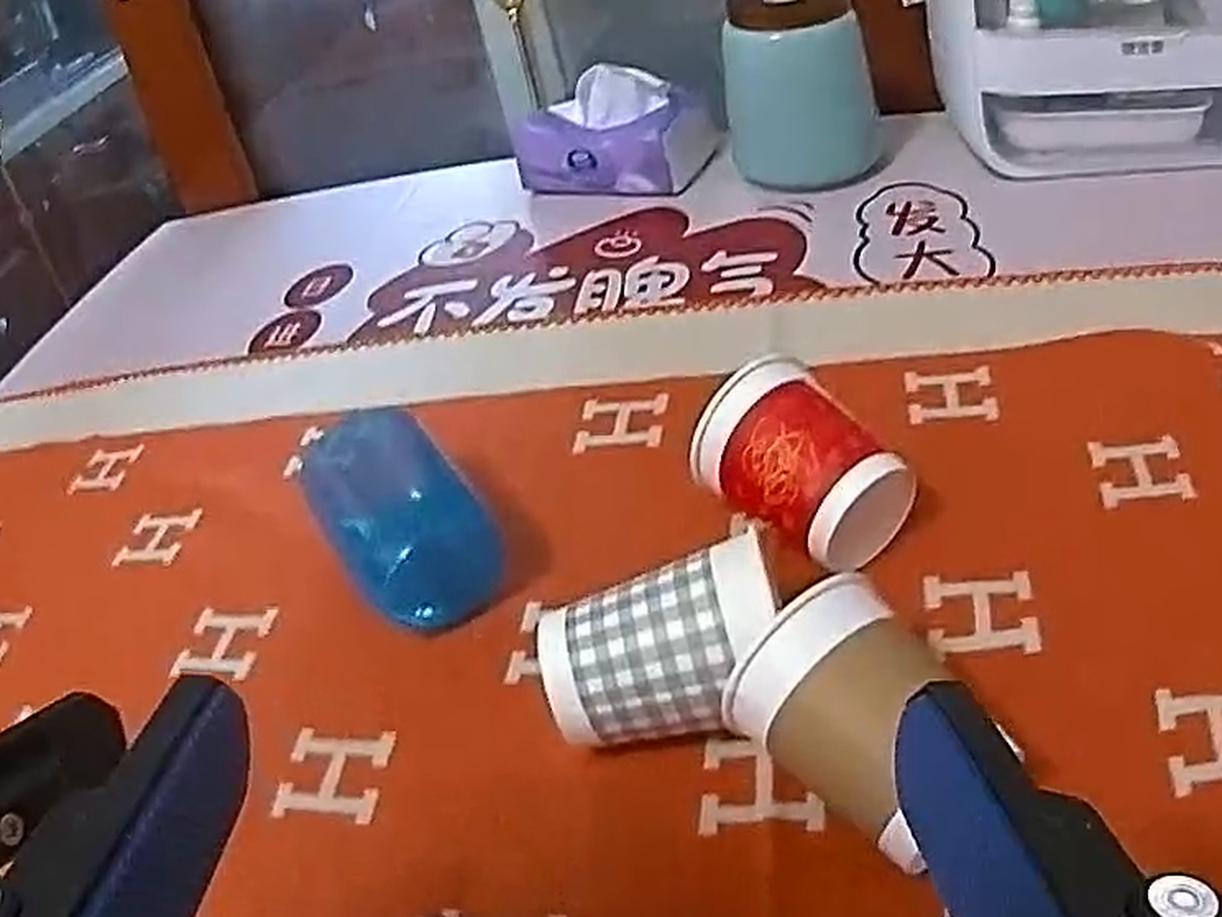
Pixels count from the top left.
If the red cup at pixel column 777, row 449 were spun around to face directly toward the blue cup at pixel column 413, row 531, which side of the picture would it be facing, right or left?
left
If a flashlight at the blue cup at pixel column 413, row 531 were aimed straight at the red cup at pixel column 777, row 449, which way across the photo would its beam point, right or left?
right
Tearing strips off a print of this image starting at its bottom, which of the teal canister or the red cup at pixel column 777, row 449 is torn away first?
the red cup
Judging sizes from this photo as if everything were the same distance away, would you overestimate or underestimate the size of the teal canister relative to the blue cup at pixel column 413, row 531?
underestimate
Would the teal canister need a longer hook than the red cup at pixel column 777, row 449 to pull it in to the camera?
yes
